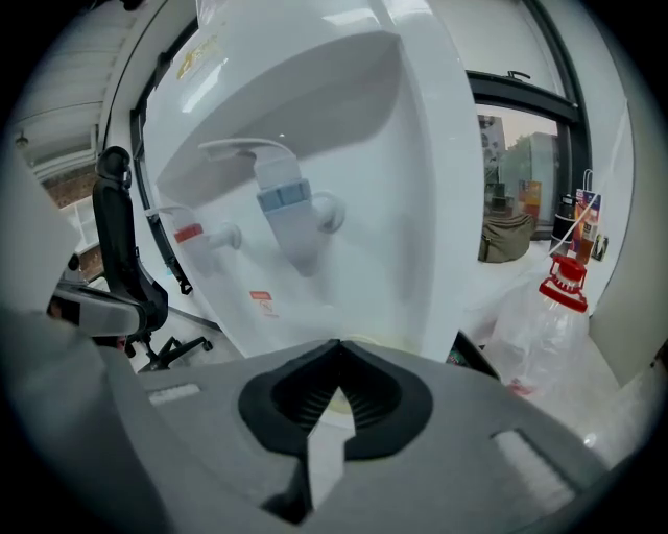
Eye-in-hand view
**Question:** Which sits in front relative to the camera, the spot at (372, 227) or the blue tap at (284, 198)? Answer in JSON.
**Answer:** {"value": "blue tap at (284, 198)"}

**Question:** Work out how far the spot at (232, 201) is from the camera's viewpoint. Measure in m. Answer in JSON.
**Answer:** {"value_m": 0.124}

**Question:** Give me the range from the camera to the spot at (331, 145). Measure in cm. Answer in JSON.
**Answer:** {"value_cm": 8.3}

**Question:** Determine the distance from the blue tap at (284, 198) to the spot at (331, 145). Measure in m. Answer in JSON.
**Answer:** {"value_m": 0.054}

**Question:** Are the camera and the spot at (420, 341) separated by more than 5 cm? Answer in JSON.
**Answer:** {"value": true}

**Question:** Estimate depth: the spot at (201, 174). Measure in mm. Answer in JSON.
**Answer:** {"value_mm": 106}

